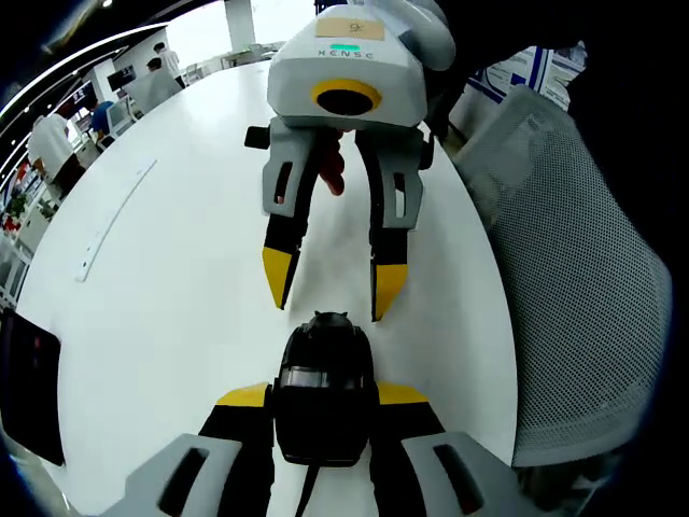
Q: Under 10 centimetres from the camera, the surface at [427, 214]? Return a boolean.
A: False
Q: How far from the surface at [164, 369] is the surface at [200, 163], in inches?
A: 13.3 inches
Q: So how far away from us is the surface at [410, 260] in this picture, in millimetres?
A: About 213 millimetres from the camera.
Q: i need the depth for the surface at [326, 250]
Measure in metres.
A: Depth: 0.221 metres.
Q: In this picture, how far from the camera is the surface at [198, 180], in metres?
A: 0.298 metres.
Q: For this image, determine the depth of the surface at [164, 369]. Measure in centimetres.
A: Depth: 16.5 centimetres.
